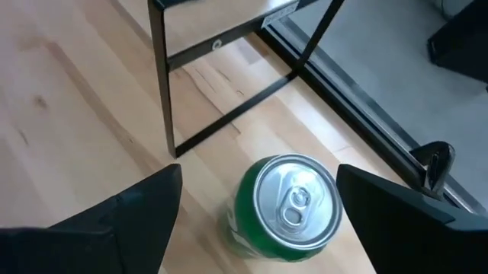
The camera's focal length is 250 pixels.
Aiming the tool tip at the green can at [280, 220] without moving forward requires 0.010 m to the right and 0.033 m down.
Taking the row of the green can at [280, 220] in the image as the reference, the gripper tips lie above it.
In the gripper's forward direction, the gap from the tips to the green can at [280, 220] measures 0.011 m.
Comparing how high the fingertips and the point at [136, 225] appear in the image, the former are higher.
